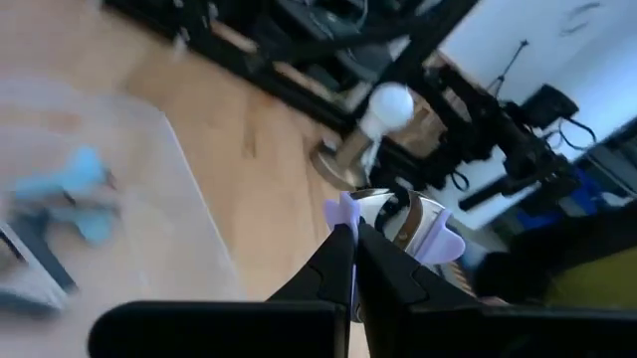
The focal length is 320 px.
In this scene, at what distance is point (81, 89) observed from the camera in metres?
0.297

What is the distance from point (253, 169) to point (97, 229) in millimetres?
184

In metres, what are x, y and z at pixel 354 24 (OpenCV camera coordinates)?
(0.118, -0.561, 1.139)

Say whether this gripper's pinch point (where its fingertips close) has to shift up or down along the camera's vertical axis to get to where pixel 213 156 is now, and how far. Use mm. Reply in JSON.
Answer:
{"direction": "up", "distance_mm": 47}

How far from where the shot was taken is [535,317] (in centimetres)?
3.5

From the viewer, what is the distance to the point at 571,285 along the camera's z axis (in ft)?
2.057

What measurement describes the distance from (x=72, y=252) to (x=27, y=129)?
0.110 metres

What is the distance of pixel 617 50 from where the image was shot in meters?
2.885

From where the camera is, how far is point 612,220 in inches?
24.56

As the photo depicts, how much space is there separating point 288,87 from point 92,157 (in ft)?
1.325

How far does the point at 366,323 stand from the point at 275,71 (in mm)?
546

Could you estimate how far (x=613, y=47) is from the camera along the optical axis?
114.93 inches

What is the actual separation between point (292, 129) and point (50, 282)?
0.376m

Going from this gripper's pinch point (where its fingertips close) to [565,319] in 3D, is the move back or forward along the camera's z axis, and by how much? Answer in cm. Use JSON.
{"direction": "back", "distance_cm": 7.5}

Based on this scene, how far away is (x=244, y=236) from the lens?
0.987 feet

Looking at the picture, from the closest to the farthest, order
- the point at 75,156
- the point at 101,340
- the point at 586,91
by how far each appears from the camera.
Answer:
the point at 101,340 < the point at 75,156 < the point at 586,91

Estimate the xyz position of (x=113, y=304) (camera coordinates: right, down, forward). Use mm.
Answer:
(-129, 76, 198)

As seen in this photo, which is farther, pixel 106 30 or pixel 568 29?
pixel 568 29

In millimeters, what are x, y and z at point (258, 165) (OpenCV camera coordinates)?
(-76, -20, 388)

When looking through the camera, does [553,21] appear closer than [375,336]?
No

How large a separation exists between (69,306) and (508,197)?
0.606 m

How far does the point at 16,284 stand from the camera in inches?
6.18

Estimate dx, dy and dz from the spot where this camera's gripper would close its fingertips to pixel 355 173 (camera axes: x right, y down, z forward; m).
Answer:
(0.042, -0.032, 0.379)

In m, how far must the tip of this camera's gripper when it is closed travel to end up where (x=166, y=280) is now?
0.177

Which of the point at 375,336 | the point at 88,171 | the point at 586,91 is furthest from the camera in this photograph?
the point at 586,91

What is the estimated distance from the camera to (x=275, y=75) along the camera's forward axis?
557 mm

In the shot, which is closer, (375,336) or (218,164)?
(375,336)
